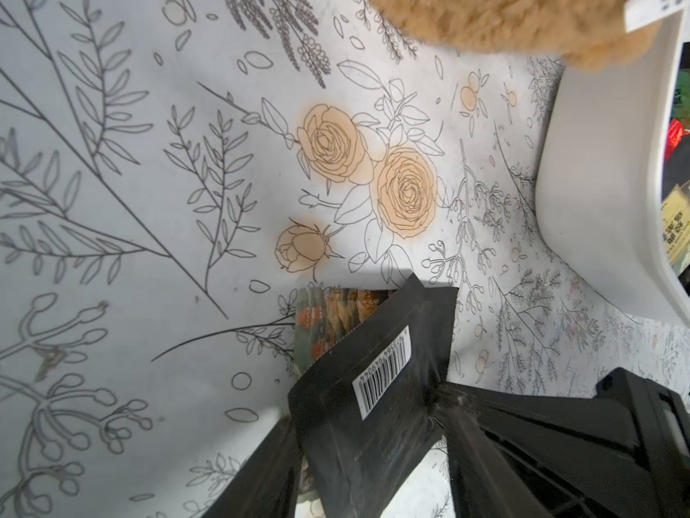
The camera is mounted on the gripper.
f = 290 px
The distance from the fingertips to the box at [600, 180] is 6.5 in.
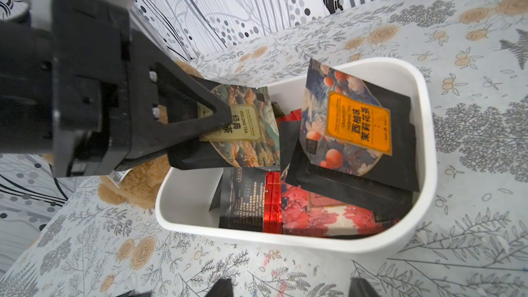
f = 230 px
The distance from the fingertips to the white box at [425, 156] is 4.0 in.
